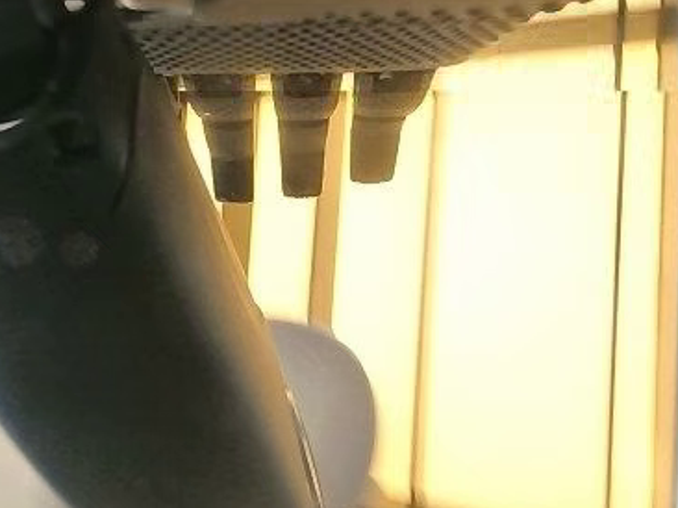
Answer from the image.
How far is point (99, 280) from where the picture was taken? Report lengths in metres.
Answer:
0.058m
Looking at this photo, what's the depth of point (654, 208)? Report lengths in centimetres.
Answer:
77.4cm
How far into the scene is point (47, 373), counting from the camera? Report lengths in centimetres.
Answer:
6.1cm
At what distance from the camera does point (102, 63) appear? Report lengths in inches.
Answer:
2.2in
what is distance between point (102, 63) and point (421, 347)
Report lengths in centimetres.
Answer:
81.7cm
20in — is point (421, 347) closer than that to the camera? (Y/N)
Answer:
N
